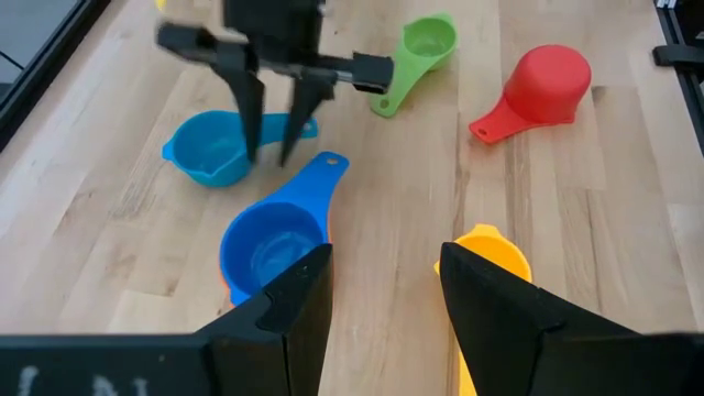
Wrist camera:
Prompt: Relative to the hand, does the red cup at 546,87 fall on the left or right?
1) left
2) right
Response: 2

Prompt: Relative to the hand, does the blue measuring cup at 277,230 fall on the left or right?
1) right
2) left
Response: 2

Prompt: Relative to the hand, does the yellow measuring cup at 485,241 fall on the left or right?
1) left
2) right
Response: 2

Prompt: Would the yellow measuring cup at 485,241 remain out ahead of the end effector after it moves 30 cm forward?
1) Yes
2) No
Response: 2

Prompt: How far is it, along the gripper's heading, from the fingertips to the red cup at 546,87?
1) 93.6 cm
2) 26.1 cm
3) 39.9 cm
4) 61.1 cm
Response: 2

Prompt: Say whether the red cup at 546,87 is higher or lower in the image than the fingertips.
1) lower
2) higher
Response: 2

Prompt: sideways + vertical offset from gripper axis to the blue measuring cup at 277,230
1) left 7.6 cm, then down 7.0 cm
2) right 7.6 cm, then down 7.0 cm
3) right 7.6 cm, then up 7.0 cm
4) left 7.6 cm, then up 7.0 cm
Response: 1

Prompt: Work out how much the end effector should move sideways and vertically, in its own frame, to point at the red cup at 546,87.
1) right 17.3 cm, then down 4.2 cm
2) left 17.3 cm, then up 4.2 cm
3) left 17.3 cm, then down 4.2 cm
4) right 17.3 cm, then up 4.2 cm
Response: 4

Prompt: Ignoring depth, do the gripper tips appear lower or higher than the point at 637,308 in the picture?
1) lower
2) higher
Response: 2

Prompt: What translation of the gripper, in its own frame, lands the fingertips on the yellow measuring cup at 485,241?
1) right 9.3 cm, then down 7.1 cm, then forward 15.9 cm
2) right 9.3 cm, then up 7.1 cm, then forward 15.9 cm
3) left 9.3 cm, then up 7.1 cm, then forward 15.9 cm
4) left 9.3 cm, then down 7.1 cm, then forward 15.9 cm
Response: 1

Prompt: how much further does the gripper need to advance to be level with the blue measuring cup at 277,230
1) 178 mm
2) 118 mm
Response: 1

